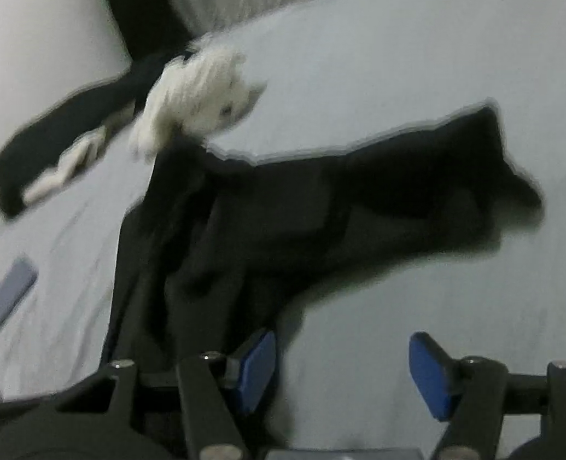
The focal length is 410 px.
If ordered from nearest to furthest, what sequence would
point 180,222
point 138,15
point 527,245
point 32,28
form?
1. point 527,245
2. point 180,222
3. point 32,28
4. point 138,15

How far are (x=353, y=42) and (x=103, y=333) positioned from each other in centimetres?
61.9

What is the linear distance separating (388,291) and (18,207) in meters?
1.009

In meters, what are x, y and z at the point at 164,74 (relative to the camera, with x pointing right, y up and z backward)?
(-0.242, 0.307, -0.747)

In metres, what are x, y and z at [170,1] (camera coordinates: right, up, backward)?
(-0.806, 1.520, -2.363)

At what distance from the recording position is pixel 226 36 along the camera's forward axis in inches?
55.18

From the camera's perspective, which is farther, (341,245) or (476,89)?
(476,89)

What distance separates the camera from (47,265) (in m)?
0.554

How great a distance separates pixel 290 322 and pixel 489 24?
551 mm

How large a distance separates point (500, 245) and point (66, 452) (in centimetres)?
25.0

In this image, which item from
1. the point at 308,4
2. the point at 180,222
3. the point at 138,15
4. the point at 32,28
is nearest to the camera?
the point at 180,222

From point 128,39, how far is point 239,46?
166.4cm

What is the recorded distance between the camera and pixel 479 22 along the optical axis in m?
0.536

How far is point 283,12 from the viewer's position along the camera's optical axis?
52.28 inches

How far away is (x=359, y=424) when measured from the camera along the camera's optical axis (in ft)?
0.627

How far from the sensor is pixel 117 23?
89.06 inches

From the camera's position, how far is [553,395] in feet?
0.216

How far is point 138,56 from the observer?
7.784 ft

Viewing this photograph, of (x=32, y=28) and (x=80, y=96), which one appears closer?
(x=80, y=96)

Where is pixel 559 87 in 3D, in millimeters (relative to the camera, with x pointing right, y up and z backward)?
(273, 149, -323)

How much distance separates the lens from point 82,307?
0.410 meters

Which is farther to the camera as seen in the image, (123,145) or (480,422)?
(123,145)

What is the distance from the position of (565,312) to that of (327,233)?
0.161 metres
